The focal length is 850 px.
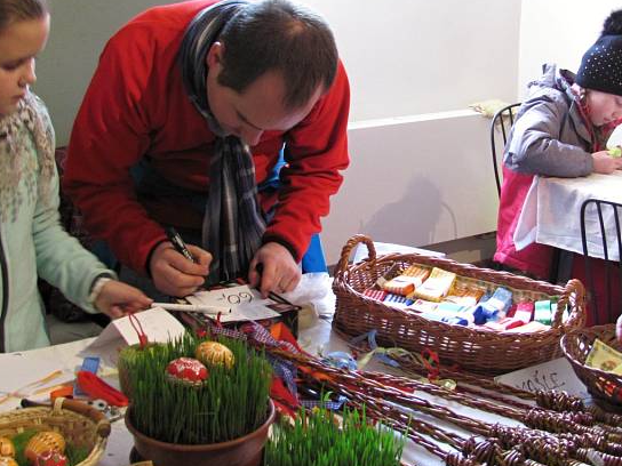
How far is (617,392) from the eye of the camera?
4.30ft

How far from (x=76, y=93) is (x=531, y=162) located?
1.57 metres

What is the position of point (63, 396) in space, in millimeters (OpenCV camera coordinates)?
(-368, 245, 1301)

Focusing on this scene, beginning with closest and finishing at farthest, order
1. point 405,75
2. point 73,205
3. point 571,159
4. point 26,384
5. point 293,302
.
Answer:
point 26,384 < point 293,302 < point 73,205 < point 571,159 < point 405,75

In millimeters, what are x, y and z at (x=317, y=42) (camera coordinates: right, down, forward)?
(12, -347, 1543)

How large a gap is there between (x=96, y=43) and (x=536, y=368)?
1.68 m

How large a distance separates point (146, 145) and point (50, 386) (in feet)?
2.02

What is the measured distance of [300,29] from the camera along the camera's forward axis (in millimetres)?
1529

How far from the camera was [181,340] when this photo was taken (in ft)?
4.08

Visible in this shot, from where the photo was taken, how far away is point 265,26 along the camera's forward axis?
5.02 feet

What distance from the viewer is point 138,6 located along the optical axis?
101 inches

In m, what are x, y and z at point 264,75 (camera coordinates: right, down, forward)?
(-0.08, -0.29, 1.54)

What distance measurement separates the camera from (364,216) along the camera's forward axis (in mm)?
3818

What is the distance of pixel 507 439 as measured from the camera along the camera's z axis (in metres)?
1.21

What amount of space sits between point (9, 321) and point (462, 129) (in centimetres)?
272

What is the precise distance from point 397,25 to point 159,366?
120 inches

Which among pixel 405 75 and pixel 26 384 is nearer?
pixel 26 384

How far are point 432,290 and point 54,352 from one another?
2.43ft

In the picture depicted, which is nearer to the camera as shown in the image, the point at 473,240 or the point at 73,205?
the point at 73,205

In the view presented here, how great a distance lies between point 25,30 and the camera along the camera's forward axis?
4.96 feet

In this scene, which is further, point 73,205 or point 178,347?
point 73,205

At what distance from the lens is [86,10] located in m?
2.50

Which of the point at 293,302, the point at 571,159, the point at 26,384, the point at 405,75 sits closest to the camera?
the point at 26,384
